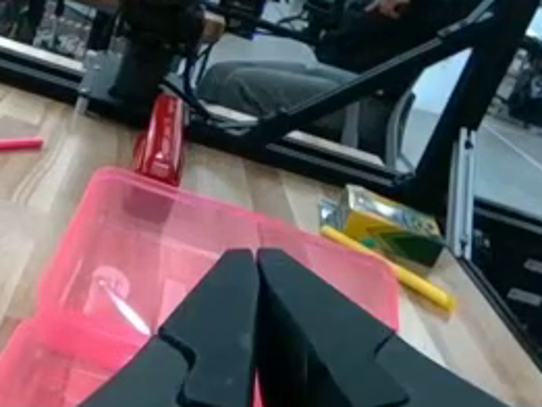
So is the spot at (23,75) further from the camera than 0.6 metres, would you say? yes
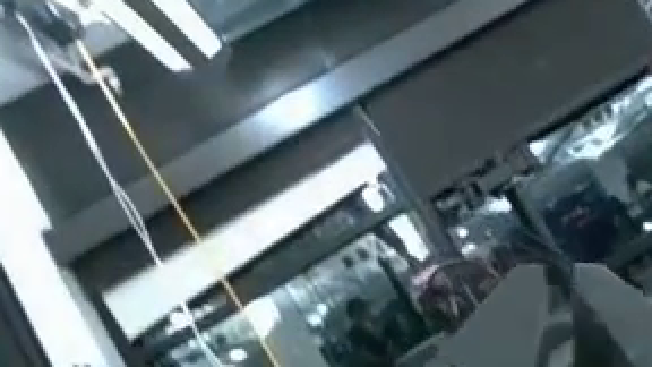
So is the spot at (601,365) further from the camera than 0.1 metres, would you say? no
